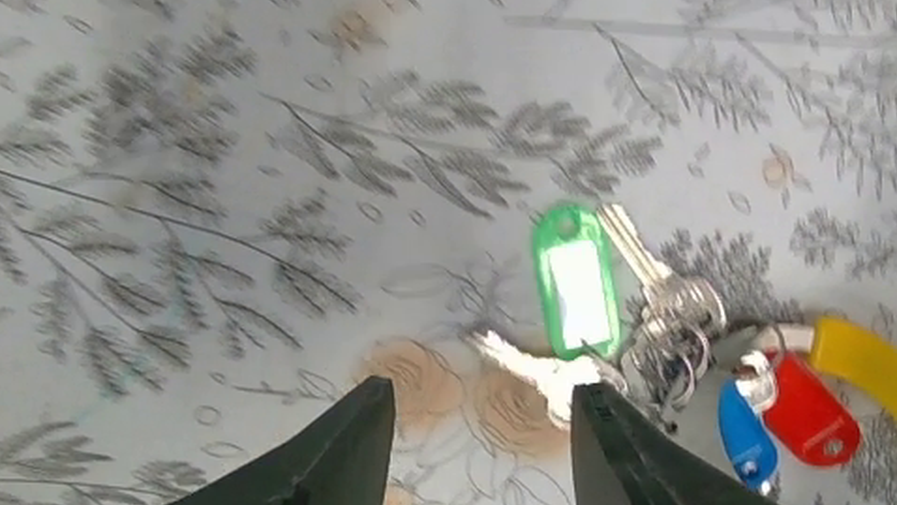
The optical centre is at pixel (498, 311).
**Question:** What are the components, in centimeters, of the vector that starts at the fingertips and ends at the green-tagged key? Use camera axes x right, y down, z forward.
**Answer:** 2.6, -2.7, 6.8

